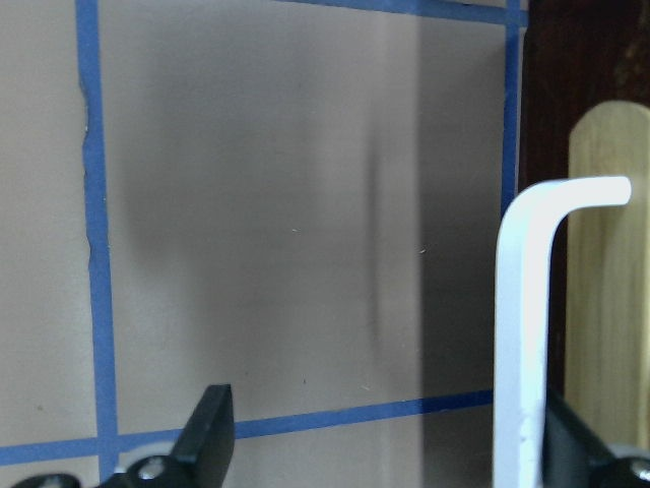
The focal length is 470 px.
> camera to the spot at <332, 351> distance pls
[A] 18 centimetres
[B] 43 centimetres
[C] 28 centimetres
[C] 28 centimetres
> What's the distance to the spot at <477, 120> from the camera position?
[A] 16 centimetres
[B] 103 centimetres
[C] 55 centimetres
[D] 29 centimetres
[D] 29 centimetres
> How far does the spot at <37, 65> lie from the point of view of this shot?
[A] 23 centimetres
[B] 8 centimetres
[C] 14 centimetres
[A] 23 centimetres
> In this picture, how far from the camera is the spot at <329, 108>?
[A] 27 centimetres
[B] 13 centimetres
[A] 27 centimetres
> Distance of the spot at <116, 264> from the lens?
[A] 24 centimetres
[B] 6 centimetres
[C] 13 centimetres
[A] 24 centimetres
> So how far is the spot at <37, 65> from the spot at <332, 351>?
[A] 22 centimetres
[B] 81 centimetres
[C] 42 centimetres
[A] 22 centimetres
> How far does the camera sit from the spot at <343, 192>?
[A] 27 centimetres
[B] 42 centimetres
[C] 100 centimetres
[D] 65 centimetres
[A] 27 centimetres
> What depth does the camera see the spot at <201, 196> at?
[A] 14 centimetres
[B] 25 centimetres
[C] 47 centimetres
[B] 25 centimetres
